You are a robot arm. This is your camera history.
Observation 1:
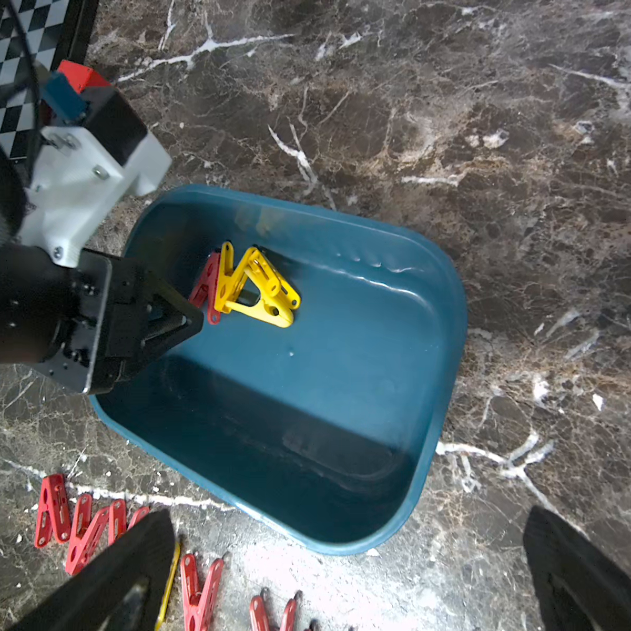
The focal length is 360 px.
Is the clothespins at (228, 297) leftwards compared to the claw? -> Yes.
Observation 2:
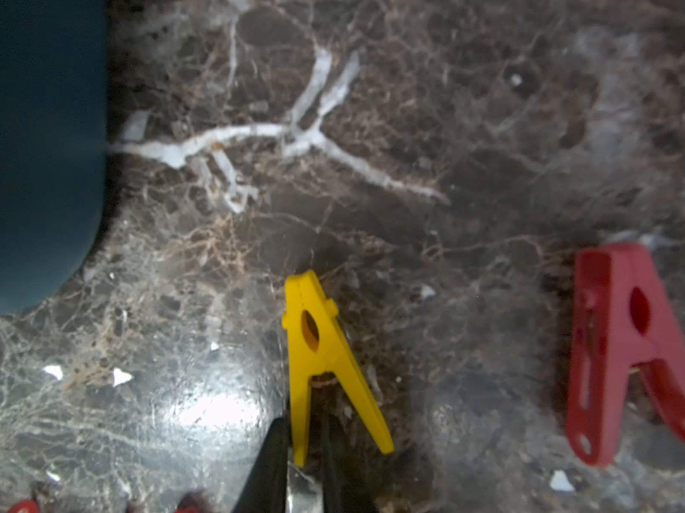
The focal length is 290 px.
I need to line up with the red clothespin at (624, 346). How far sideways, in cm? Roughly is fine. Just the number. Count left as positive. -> -8
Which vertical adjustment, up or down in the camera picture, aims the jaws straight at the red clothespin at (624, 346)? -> up
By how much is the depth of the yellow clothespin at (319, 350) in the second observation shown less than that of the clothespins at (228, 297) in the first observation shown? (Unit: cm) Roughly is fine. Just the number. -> 20
